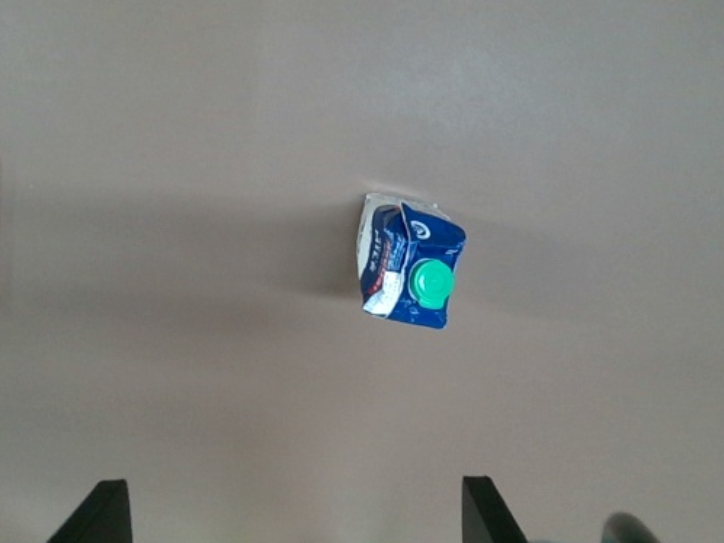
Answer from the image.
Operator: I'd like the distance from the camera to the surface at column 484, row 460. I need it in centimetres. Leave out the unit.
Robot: 66.4
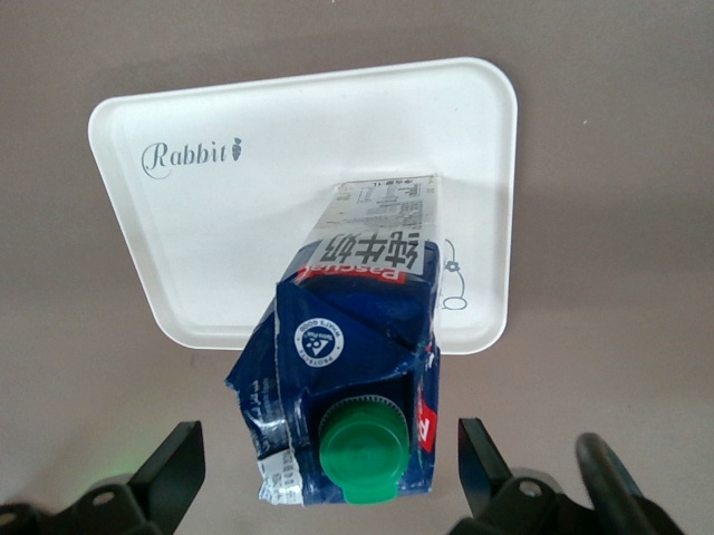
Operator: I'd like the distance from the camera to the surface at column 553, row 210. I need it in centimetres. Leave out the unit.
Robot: 29.6
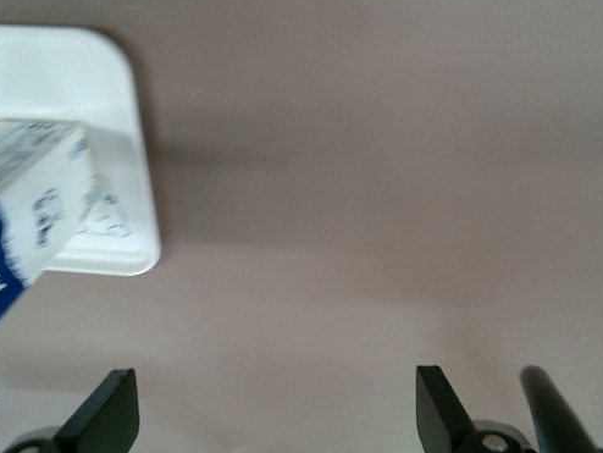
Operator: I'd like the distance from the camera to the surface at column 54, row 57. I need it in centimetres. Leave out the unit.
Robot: 33.1
